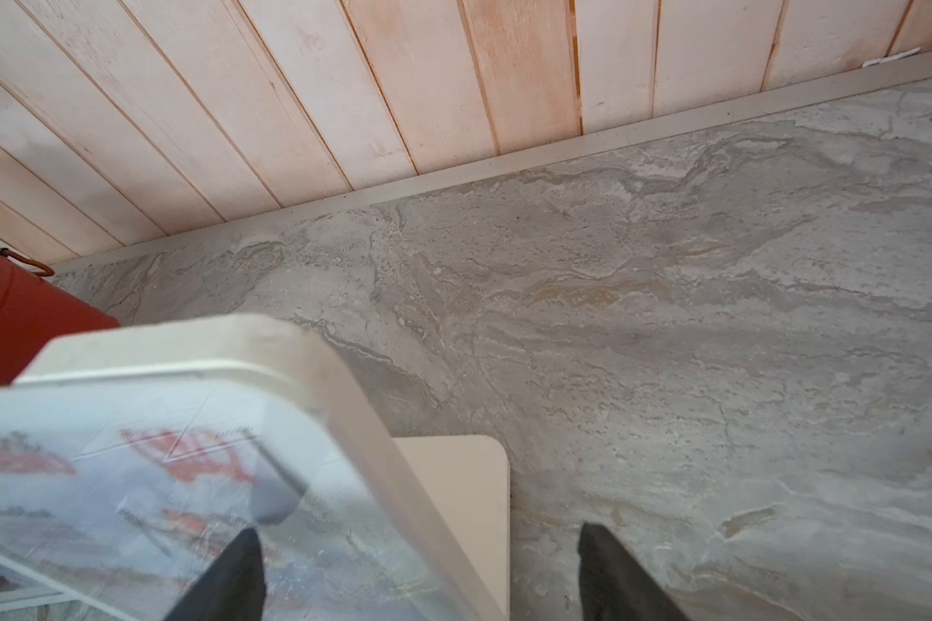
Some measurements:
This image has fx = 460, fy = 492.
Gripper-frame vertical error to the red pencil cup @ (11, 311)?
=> Move 7.4cm down.
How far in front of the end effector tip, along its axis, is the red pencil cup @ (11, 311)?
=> That'd be 22.7cm.
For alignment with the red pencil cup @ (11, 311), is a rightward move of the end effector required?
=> no
